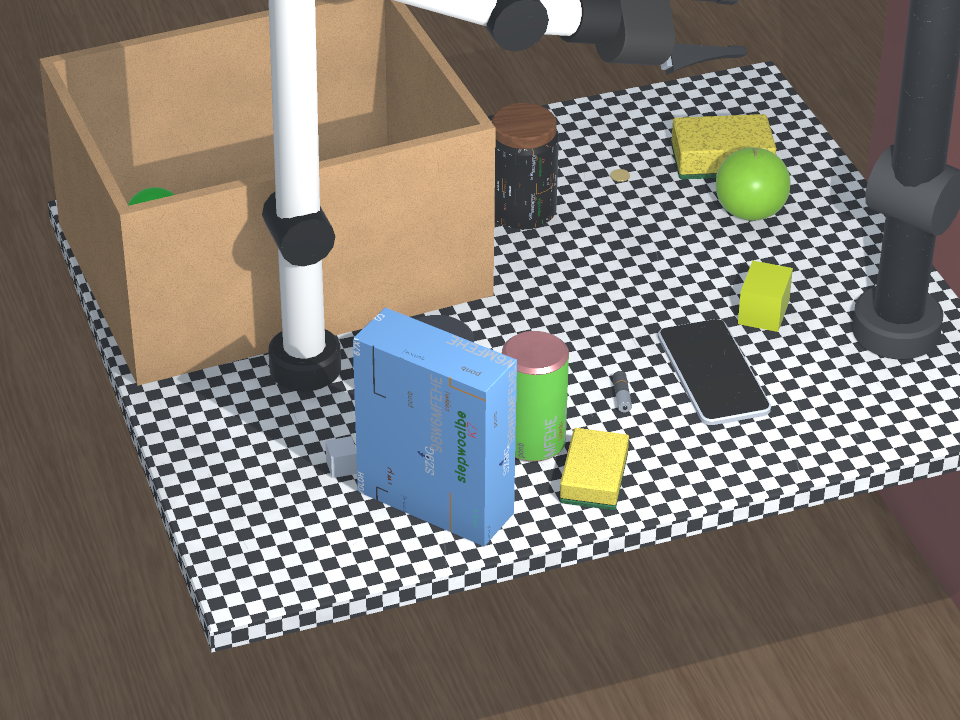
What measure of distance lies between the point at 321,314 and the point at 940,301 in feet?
2.224

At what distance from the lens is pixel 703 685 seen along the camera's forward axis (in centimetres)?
327.5

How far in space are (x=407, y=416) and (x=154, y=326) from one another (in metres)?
0.336

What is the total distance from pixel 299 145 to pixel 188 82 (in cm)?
38.1

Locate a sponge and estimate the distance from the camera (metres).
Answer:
(716, 141), 2.984 metres

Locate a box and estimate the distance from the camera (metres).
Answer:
(435, 425), 2.463 metres

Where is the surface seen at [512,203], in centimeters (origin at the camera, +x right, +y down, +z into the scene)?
(3.6, -17.3, 288.8)

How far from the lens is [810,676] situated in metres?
3.288

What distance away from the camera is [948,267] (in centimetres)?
319.8

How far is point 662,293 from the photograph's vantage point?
2.830 m

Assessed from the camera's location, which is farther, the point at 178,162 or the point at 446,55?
the point at 446,55

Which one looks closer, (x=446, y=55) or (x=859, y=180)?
(x=859, y=180)

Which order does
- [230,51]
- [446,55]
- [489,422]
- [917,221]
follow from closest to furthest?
[489,422] < [917,221] < [230,51] < [446,55]

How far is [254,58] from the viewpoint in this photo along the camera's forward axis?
2871 mm

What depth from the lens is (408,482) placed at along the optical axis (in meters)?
2.532

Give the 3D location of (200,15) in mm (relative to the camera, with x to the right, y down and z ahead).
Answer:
(-477, -588, 4462)

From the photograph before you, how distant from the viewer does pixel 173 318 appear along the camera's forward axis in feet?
8.762

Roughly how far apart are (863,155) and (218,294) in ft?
5.717

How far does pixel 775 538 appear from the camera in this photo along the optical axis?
11.417 ft
